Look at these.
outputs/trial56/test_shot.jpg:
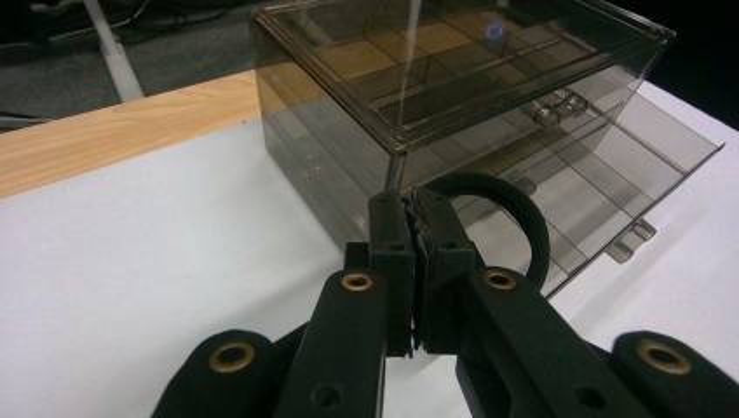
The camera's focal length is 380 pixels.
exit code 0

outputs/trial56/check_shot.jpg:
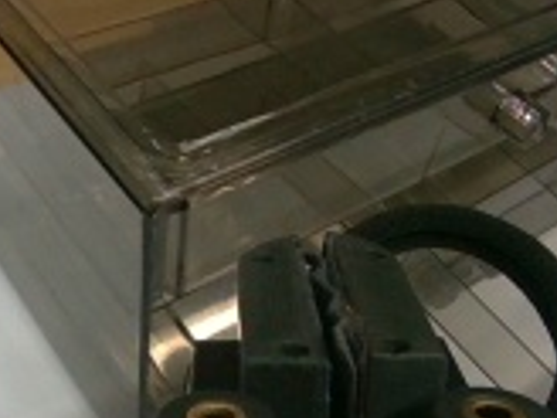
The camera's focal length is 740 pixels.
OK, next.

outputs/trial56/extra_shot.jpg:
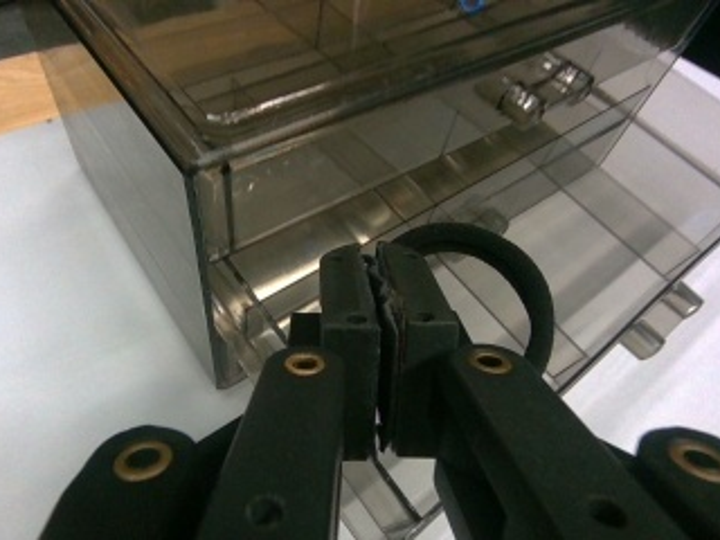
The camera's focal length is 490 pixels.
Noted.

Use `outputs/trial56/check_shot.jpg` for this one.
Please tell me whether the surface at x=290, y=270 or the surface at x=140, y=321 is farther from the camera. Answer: the surface at x=140, y=321
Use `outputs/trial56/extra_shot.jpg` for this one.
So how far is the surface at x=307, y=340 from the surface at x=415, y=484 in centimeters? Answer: approximately 9.9 centimetres
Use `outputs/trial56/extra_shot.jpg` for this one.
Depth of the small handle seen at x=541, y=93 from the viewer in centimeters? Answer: approximately 15.5 centimetres
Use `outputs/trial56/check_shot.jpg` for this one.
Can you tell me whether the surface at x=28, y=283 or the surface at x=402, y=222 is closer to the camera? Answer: the surface at x=402, y=222
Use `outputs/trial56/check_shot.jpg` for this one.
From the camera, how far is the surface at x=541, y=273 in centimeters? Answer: approximately 13.1 centimetres
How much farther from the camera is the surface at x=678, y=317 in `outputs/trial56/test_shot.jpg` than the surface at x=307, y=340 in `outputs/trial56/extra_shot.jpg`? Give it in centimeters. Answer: 14.0 centimetres
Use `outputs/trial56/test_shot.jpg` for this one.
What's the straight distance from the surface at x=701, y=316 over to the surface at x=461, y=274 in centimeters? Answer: approximately 24.6 centimetres
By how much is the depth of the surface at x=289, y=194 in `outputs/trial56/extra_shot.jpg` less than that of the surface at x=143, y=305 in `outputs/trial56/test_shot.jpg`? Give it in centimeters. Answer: 9.4 centimetres
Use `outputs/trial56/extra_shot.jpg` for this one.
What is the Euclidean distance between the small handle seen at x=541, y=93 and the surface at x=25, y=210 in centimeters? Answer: approximately 20.7 centimetres
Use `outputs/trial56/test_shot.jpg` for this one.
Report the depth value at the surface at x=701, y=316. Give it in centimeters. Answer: approximately 23.2 centimetres
